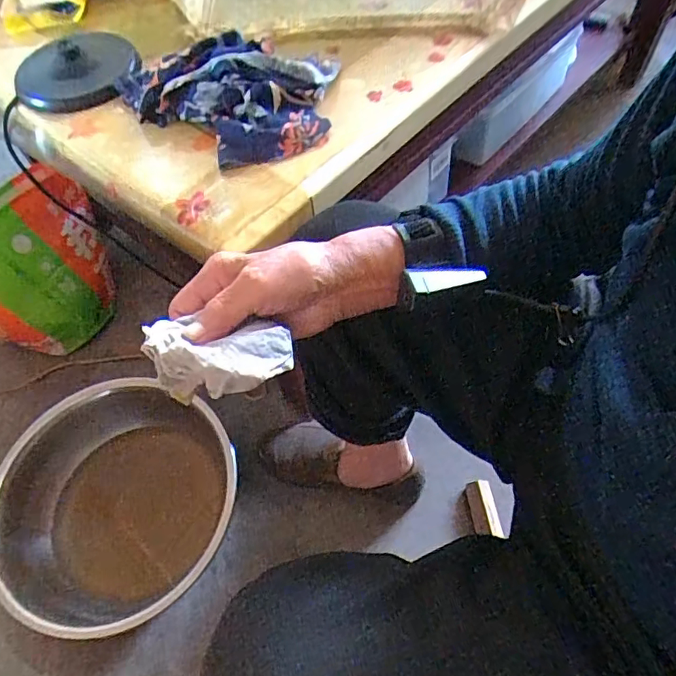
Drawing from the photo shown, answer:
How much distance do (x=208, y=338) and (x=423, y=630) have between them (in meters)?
0.289

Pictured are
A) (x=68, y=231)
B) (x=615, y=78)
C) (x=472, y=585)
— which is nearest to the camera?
(x=472, y=585)

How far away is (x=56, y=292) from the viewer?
98.4 centimetres

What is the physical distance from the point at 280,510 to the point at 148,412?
29.2cm

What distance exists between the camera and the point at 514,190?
43.6 centimetres

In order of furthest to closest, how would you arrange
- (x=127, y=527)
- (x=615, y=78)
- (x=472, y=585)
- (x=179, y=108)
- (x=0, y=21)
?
(x=615, y=78), (x=127, y=527), (x=0, y=21), (x=179, y=108), (x=472, y=585)

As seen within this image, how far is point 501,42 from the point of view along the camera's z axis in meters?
0.670

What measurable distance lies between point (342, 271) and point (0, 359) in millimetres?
1001

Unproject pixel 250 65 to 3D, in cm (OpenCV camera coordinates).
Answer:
(-9.6, -29.8, 57.0)

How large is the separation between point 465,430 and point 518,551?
5.17 inches

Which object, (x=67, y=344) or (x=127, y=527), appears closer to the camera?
(x=127, y=527)

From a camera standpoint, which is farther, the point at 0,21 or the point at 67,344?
the point at 67,344

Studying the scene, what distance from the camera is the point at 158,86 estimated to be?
1.915 feet

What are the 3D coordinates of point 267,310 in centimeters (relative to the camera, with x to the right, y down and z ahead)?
(-5.3, -2.1, 39.0)

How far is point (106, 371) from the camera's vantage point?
40.77 inches

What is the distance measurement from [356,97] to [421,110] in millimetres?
77

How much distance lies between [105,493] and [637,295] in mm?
840

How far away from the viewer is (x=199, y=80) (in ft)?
1.887

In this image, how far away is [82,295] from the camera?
3.334 ft

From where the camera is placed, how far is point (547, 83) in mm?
1102

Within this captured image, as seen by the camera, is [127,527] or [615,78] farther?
[615,78]

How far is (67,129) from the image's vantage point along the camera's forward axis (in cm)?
61.3

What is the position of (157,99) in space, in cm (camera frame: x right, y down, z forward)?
(-20.4, -26.9, 58.8)
